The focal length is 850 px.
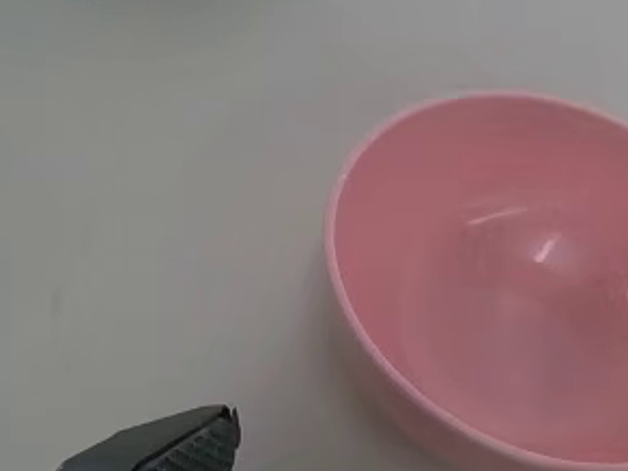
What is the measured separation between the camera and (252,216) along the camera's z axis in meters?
0.300

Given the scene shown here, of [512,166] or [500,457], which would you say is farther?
[512,166]

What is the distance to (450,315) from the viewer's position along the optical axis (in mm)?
273

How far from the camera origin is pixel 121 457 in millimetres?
83

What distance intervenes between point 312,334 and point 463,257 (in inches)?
2.24

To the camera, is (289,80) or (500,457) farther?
(289,80)

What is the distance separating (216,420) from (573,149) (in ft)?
0.681

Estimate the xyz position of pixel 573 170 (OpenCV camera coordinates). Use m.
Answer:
(0.086, -0.022, 0.278)

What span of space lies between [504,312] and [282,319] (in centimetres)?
7.2

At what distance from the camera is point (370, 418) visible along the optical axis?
255mm

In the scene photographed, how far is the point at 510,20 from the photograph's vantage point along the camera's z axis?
39.7 cm

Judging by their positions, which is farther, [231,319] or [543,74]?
[543,74]

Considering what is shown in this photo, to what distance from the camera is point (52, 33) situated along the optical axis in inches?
13.56

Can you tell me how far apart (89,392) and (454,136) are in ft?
0.441

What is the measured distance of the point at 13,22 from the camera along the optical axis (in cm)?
34.5

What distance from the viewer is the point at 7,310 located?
26.9 centimetres

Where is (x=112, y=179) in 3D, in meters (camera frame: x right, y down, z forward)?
(-0.067, -0.018, 0.305)
